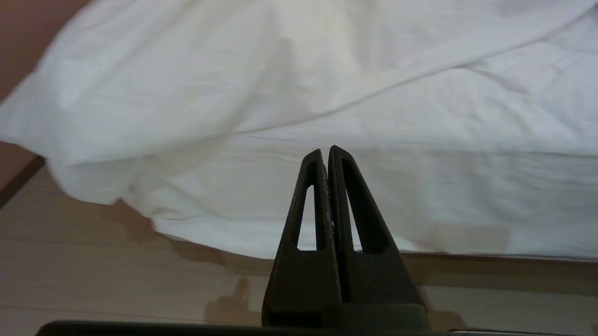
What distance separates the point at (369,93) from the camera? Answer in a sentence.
From the lens, the point at (369,93) is about 17.7 in away.

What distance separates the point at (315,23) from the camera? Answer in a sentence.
From the lens, the point at (315,23) is about 16.5 in away.

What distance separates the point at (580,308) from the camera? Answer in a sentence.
From the lens, the point at (580,308) is about 30.1 in away.

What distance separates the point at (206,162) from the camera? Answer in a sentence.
From the lens, the point at (206,162) is about 19.1 in away.

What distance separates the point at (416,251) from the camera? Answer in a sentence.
From the lens, the point at (416,251) is about 21.1 in away.

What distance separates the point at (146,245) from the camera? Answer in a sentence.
From the lens, the point at (146,245) is about 36.6 in away.

